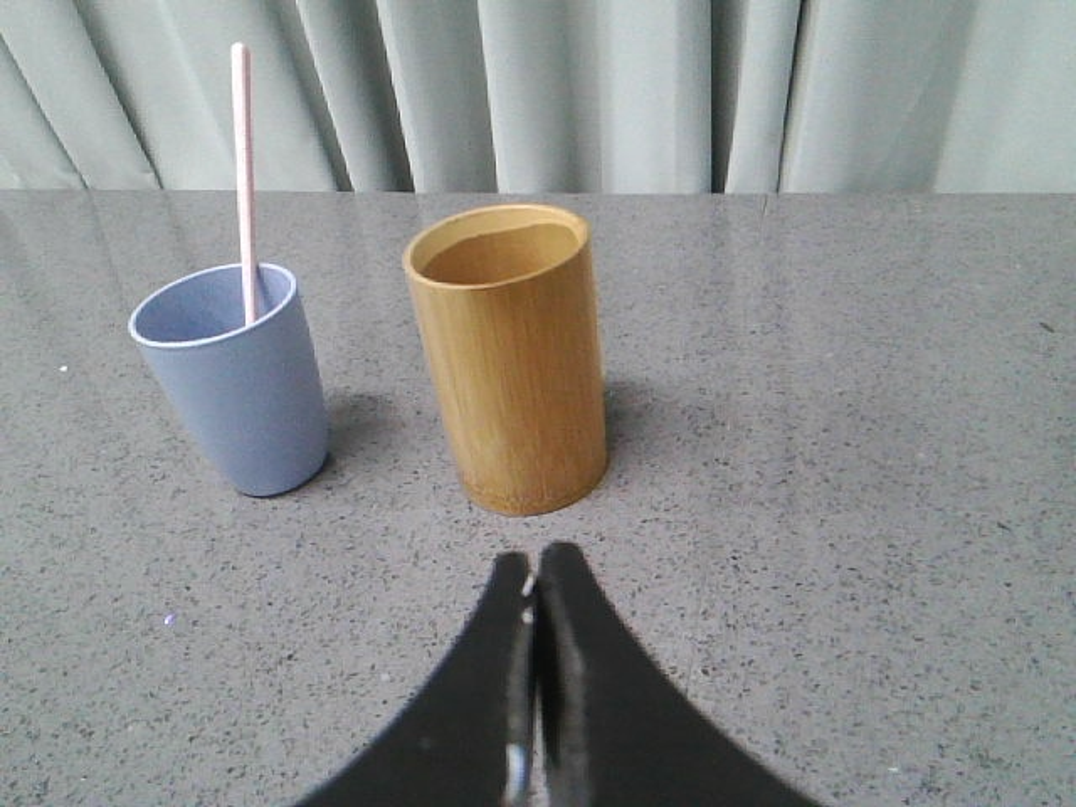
> To pick up the bamboo cylinder, how wide is it across?
0.076 meters
> The bamboo cylinder — real length?
0.148 meters
> farther from camera: the chopstick or the bamboo cylinder?
The chopstick
> In this picture, how far from the camera is the cup?
0.380 meters
> Judging from the image, how far is the bamboo cylinder at (506,357) from the cup at (237,379)?
0.130 meters
